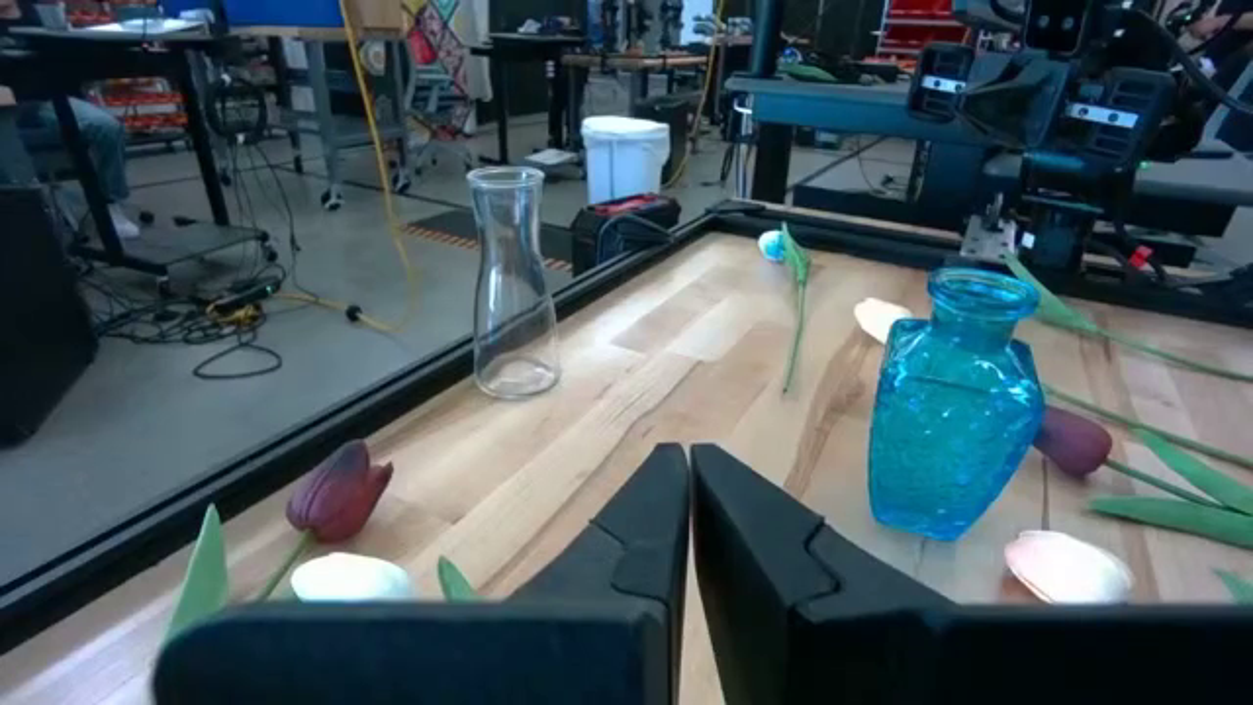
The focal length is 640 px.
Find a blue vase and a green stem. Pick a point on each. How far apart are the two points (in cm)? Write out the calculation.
Blue vase: at (960, 402), depth ≈ 28.2 cm
Green stem: at (306, 535), depth ≈ 30.2 cm
Offset across the image ≈ 31.0 cm
Depth offset = 30.2 − 28.2 = 2.0 cm
Total distance = √(offset across the image² + depth offset²) = √(31.0² + 2.0²) = 31.1 cm
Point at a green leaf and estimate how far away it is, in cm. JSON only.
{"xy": [206, 586], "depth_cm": 25.7}
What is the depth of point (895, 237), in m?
0.726
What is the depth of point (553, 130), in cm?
465.4
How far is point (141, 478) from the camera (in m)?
1.594
